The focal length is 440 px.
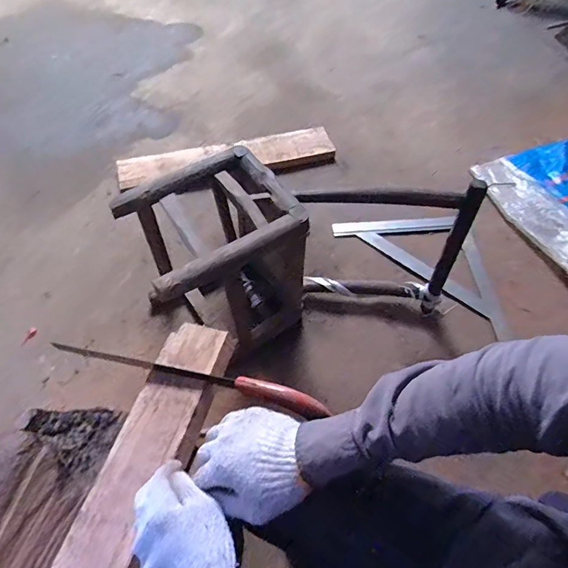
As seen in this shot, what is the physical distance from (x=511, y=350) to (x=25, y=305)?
1.032 meters

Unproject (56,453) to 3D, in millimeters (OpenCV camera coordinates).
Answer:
(-303, 225, 587)

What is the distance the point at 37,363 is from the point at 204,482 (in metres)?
0.731

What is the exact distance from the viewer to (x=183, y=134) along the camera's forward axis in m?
1.488

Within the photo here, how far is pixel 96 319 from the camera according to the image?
1067 mm

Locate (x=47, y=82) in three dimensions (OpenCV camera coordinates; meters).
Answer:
(-0.840, -0.715, 1.534)

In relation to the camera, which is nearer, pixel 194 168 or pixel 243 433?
pixel 243 433

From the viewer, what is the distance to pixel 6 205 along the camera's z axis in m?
1.192

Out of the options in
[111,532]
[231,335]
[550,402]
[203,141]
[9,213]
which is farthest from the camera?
[203,141]

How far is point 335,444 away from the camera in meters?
0.428

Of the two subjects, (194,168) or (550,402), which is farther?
(194,168)

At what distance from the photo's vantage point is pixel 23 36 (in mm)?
1547

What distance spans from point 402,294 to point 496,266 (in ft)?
1.032

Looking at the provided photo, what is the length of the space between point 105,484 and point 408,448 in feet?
1.335

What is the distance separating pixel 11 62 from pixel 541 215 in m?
1.832

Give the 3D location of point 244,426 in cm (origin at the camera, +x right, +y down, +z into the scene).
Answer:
(-4.3, 15.4, 47.7)

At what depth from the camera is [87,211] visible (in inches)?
48.63

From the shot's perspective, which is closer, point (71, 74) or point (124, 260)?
point (124, 260)

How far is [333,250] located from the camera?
1.208m

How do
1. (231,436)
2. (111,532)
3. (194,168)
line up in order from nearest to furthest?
(231,436) → (111,532) → (194,168)

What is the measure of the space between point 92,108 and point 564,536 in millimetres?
1678

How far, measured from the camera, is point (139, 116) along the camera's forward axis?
150.3cm

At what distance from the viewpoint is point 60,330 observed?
1.043 metres
